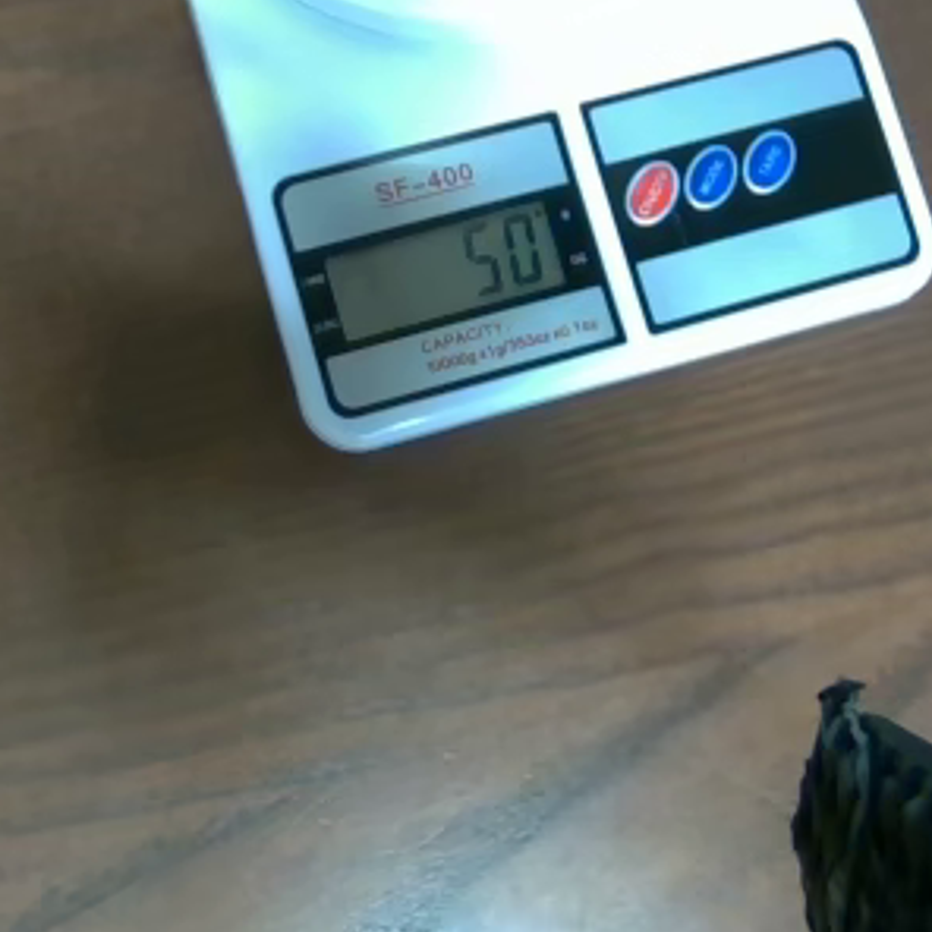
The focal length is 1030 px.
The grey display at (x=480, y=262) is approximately 2 centimeters in width.
